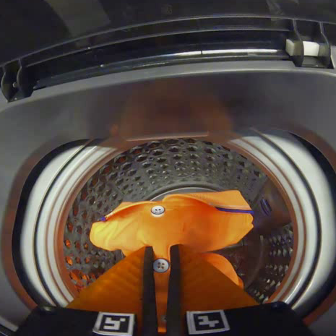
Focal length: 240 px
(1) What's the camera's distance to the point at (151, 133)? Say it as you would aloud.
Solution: Twenty centimetres.
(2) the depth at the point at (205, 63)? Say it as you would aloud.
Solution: Fourteen centimetres.
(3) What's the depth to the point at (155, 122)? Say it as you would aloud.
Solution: Eighteen centimetres.
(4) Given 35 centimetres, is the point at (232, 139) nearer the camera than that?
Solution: Yes.
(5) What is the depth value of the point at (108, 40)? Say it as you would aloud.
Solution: Fourteen centimetres.
